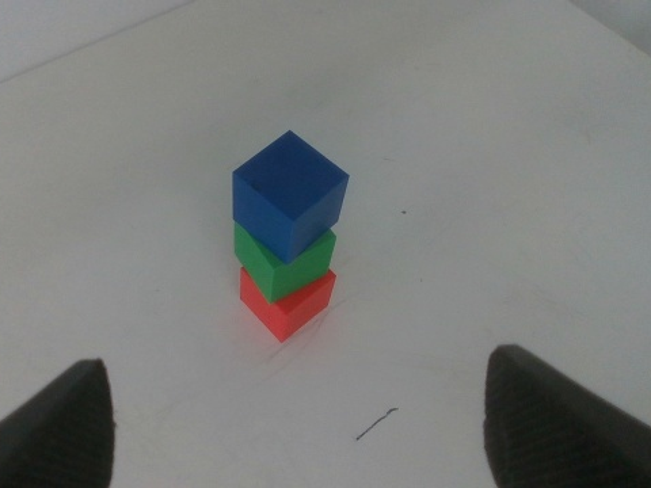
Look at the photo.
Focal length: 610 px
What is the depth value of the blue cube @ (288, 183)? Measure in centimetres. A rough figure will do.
35 cm
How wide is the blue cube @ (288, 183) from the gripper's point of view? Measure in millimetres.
64 mm
